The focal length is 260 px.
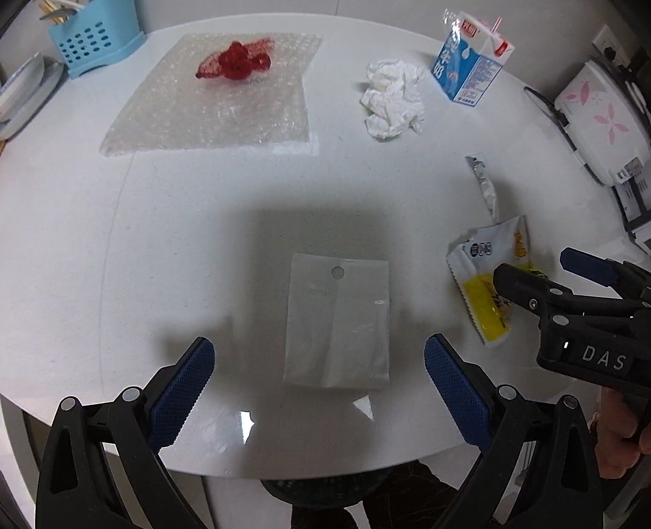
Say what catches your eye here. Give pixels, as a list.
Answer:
- clear flat plastic bag (337,325)
- blue utensil holder (96,40)
- bin (320,490)

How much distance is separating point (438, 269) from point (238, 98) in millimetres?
214

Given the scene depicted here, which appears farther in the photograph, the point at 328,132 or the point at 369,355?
the point at 328,132

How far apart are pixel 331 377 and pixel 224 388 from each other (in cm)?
6.2

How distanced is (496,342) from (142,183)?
282mm

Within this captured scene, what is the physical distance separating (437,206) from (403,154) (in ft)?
0.170

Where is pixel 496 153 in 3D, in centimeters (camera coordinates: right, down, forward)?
(18.8, -12.2, 22.4)

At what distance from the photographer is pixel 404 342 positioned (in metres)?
0.152

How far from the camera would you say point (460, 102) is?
23.9cm

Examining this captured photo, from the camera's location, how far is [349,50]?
24.2cm

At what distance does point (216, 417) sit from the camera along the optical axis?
0.123 meters

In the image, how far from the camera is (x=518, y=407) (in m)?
0.054

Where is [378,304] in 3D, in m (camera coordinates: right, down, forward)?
(0.032, 0.024, 0.156)

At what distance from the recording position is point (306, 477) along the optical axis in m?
0.120

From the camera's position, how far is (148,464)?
0.118ft

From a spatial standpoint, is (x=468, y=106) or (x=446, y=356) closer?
(x=446, y=356)

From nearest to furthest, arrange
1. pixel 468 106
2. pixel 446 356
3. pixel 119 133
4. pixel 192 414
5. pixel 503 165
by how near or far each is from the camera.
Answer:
pixel 446 356 < pixel 192 414 < pixel 119 133 < pixel 503 165 < pixel 468 106

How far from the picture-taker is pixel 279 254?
0.512 ft
